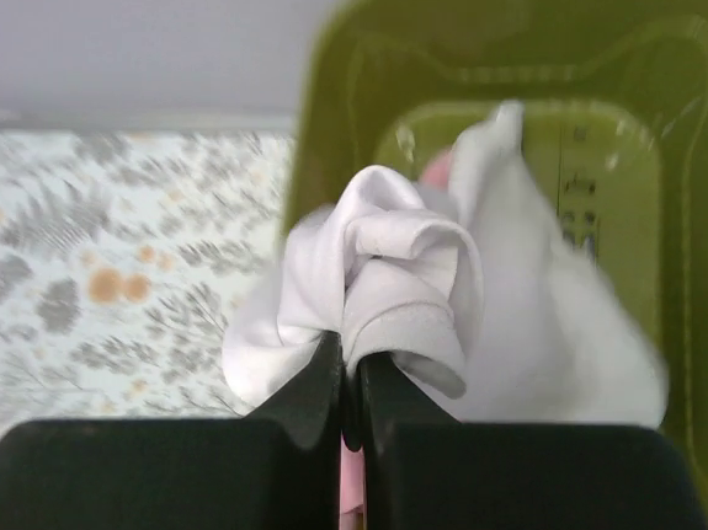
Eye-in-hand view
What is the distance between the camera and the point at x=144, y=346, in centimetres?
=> 49.1 cm, roughly.
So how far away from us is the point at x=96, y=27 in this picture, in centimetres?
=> About 43.7 cm.
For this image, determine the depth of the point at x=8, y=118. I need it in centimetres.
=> Approximately 61.9 cm.
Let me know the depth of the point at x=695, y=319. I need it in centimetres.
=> 32.3 cm or so.
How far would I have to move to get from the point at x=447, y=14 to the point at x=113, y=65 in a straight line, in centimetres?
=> About 34.0 cm, straight-line.
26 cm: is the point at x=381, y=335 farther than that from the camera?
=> No.
